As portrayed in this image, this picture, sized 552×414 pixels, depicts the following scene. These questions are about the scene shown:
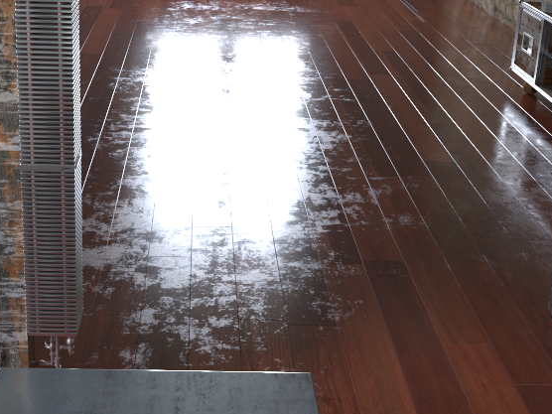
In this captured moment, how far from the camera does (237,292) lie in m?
2.78

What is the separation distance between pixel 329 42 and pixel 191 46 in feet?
3.11

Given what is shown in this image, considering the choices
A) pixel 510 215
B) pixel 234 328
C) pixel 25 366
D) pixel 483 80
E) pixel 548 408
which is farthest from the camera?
pixel 483 80

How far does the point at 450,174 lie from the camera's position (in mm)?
3783

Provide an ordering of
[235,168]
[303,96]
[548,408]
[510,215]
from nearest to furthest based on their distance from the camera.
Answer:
1. [548,408]
2. [510,215]
3. [235,168]
4. [303,96]

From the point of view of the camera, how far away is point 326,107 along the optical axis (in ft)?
14.8

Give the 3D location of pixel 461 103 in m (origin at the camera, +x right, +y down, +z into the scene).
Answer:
(0.98, -0.55, 4.71)

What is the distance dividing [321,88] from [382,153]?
979 mm

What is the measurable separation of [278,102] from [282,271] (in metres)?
1.80

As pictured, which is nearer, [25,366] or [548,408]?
[25,366]

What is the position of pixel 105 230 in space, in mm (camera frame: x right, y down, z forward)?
(-600, 84, 3105)

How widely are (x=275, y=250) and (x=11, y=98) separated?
143 centimetres

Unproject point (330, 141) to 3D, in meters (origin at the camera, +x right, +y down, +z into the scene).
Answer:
(0.25, -0.30, 4.07)

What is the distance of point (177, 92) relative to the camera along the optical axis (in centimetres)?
462

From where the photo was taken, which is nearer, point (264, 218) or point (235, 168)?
point (264, 218)

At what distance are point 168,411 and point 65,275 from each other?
808 mm

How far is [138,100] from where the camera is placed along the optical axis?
176 inches

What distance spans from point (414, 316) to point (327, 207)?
2.54 ft

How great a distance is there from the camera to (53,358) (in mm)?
2035

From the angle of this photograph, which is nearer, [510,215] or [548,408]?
[548,408]

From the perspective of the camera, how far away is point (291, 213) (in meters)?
3.33

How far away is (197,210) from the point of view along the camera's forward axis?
10.8 ft

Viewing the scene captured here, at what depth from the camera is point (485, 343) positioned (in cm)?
262
